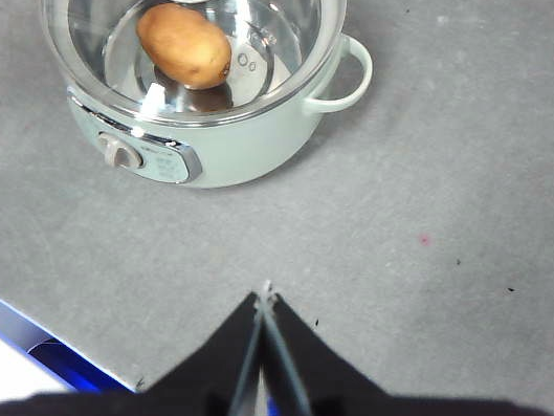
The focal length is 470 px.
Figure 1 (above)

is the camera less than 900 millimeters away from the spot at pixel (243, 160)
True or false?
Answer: true
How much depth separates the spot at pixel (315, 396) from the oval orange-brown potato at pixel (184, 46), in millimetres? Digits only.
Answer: 317
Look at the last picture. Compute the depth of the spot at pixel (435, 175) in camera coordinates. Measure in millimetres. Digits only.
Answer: 484
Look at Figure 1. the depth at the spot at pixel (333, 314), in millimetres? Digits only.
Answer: 433
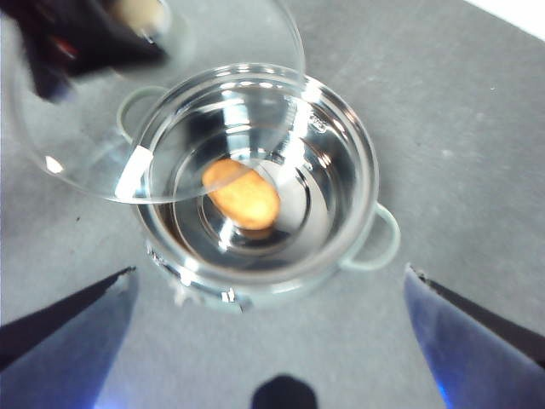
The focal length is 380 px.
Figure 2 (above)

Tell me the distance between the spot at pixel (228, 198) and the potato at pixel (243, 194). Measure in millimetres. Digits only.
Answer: 16
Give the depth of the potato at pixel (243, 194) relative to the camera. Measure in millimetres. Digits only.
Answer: 388
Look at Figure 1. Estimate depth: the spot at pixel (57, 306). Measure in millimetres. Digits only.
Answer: 421
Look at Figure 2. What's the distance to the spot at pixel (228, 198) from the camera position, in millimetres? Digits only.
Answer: 392
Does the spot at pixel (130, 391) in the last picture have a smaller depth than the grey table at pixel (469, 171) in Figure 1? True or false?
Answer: true
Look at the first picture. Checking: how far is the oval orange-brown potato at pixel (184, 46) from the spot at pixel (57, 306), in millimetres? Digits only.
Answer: 255
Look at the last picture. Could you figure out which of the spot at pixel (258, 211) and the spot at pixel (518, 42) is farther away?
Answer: spot at pixel (518, 42)
